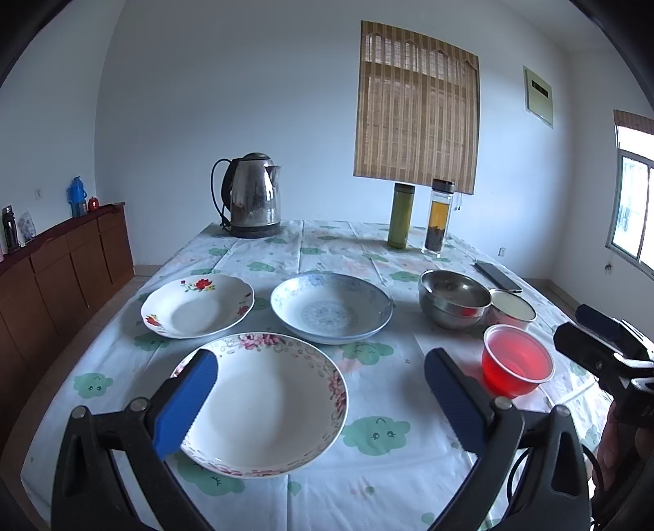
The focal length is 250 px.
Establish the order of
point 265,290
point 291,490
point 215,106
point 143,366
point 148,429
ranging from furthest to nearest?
point 215,106 > point 265,290 > point 143,366 > point 291,490 > point 148,429

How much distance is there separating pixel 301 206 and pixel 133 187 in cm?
161.0

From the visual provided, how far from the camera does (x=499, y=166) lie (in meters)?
1.793

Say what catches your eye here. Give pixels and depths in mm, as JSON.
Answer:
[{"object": "pink-floral plate", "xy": [269, 408], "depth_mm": 216}]

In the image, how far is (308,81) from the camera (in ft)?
4.850

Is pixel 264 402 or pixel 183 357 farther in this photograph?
pixel 183 357

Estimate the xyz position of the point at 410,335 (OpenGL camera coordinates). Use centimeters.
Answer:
(13.0, -8.0, -33.6)

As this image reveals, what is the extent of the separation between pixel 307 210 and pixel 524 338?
1856 millimetres

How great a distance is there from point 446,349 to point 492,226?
245.0cm

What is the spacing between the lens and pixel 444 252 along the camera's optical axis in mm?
694

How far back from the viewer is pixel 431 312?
344 millimetres

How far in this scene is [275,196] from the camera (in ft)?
2.334

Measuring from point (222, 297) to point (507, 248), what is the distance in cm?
286.9

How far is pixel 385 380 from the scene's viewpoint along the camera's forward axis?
26.0cm

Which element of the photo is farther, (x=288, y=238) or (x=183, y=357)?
(x=288, y=238)

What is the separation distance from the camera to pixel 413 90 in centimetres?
154.8

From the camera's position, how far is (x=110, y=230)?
1634 mm

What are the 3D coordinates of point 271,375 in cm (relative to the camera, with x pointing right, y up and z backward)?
(-5.2, -10.6, -25.5)
